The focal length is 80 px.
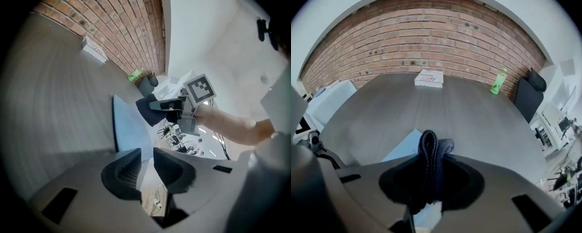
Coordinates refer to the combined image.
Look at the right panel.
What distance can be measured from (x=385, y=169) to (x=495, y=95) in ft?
2.387

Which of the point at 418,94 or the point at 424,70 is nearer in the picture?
the point at 418,94

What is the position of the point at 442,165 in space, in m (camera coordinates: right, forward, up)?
(0.009, 0.089, -0.064)

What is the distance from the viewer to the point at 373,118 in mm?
233

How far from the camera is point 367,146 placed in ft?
0.532

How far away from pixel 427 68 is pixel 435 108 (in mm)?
463

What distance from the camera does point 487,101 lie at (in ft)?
1.363

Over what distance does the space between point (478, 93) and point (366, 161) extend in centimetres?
64.1

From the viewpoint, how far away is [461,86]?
0.503 meters

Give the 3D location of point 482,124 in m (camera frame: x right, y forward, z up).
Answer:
(0.187, 0.278, -0.034)

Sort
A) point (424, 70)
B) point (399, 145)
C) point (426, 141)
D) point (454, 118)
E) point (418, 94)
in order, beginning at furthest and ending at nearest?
point (424, 70)
point (418, 94)
point (454, 118)
point (399, 145)
point (426, 141)

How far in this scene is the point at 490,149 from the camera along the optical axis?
21.0 centimetres

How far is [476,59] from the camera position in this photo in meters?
0.506

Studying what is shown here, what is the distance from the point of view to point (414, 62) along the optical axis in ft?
1.742

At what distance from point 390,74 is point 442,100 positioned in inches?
21.79

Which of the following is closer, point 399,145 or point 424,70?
point 399,145

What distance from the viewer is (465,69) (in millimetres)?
574

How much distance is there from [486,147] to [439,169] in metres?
0.204

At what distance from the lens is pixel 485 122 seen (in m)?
0.288

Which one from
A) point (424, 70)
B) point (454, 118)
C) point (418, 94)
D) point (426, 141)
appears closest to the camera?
point (426, 141)

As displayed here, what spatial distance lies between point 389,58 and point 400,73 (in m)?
0.168

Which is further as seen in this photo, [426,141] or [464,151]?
[464,151]

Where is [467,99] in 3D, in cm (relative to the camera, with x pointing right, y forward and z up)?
(16.9, 39.3, 9.5)
